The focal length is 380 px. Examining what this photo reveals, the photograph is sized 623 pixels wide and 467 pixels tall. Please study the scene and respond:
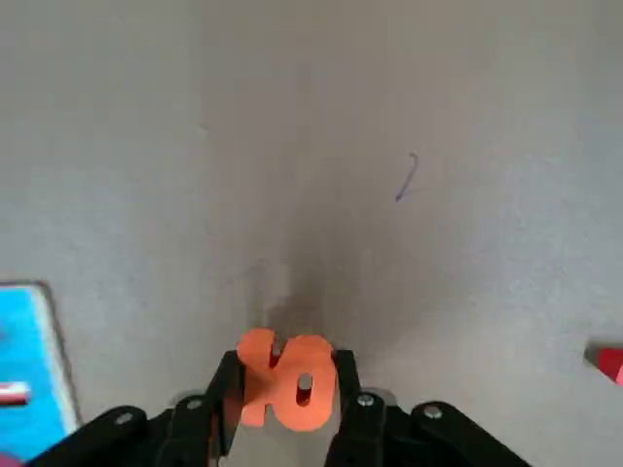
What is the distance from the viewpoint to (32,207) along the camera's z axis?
165 millimetres

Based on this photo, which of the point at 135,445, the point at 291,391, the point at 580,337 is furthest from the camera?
the point at 580,337

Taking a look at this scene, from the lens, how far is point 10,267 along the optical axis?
17.1 centimetres

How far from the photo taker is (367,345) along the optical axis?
6.82 inches

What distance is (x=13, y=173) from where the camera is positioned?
16.2 cm

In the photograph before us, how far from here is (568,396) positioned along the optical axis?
0.575 ft

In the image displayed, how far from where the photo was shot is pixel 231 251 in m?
0.166

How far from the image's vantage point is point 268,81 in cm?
15.1

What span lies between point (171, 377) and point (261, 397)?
0.062 metres

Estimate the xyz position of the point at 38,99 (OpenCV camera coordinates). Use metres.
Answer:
(-0.114, -0.056, 0.155)

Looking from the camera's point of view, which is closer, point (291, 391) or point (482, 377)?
point (291, 391)

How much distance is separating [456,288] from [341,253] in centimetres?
5.3

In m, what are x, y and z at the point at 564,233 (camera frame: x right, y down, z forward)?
(0.107, -0.001, 0.160)

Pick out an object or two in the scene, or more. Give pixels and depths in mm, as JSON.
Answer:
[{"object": "number ten", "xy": [282, 380], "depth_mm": 140}]

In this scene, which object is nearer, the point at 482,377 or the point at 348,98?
the point at 348,98

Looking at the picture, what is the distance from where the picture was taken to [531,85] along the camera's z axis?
0.148 meters

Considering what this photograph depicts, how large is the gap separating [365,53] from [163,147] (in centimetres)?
9.1

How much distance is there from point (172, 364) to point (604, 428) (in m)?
0.207
